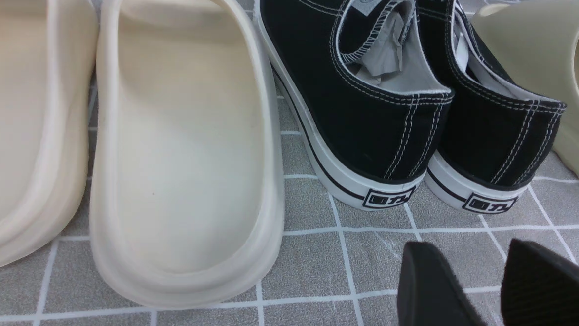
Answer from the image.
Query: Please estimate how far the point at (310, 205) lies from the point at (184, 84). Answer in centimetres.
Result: I'd say 11.0 centimetres.
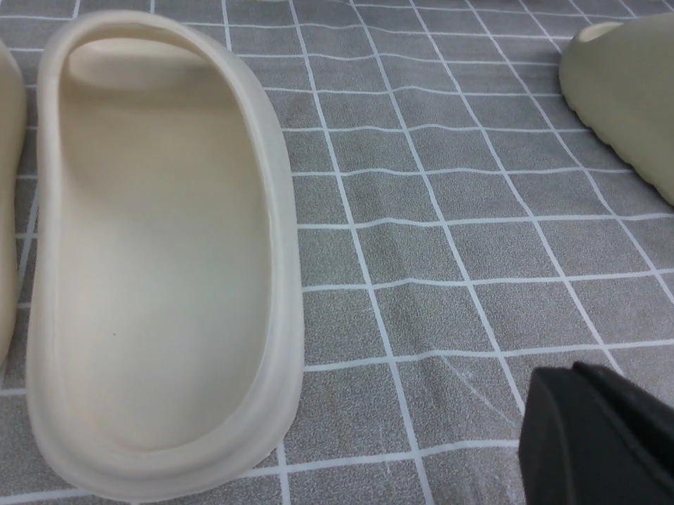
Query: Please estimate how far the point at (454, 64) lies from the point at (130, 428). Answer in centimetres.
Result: I'd say 34.0 centimetres.
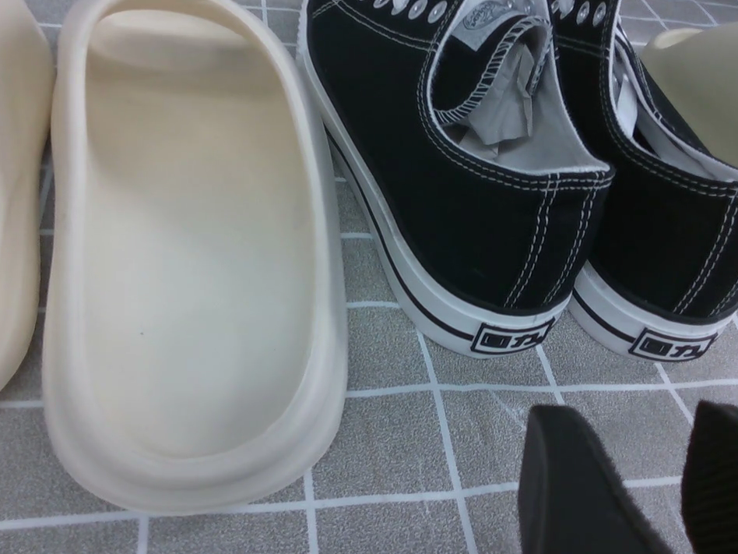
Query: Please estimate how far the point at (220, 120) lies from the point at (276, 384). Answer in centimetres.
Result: I'd say 12.1 centimetres.
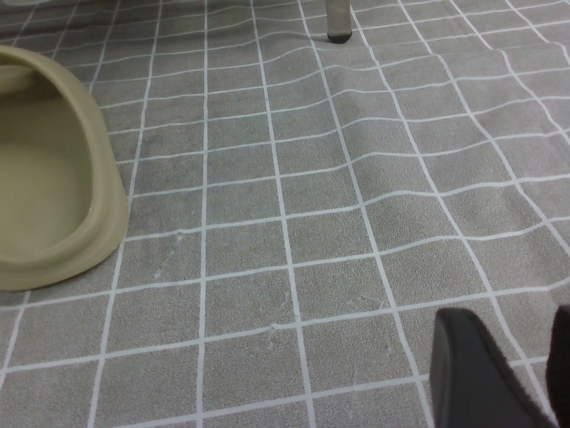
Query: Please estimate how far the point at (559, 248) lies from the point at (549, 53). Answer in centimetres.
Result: I'd say 24.1 centimetres.
